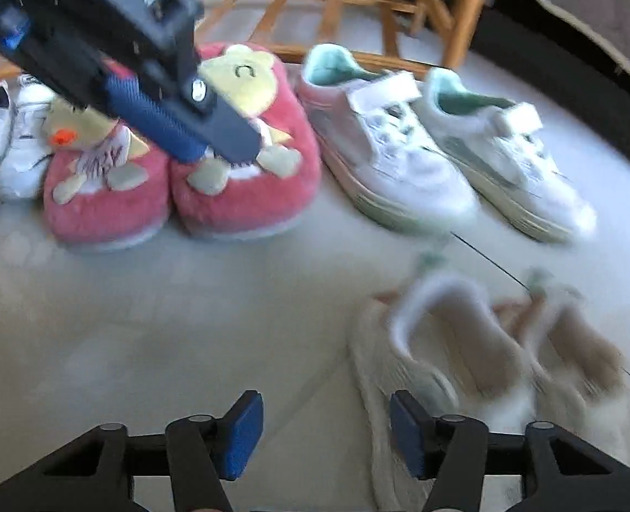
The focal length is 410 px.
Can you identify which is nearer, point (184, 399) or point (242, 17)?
point (184, 399)

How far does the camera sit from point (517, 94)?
1.457 feet

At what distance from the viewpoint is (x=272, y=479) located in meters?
0.18

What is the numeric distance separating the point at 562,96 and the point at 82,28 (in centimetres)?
53.1

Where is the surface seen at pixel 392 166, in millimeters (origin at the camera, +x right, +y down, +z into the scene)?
(53, -62, 275)

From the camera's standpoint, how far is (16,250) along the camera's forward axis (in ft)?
0.84

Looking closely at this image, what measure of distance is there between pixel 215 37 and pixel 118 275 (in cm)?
35.1

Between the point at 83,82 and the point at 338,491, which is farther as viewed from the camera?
the point at 338,491

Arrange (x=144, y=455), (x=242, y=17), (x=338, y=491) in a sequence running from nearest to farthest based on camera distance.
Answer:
(x=144, y=455)
(x=338, y=491)
(x=242, y=17)

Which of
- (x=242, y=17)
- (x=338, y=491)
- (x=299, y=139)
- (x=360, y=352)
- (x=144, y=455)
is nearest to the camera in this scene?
(x=144, y=455)

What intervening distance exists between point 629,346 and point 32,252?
456mm

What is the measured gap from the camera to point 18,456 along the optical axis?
171mm

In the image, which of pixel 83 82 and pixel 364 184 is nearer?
pixel 83 82

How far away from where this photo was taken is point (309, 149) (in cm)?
27.3

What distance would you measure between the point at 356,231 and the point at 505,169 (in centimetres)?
12.5

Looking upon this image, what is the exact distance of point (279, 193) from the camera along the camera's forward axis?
249 millimetres

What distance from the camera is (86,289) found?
0.24 meters

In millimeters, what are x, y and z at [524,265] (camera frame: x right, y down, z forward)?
(154, 4, 278)

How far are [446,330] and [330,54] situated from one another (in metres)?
0.24

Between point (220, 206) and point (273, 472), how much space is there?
15.0cm

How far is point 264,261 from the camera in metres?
0.26

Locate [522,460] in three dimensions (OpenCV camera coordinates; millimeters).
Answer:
(44, 42, 71)

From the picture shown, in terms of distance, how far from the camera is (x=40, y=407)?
0.19m
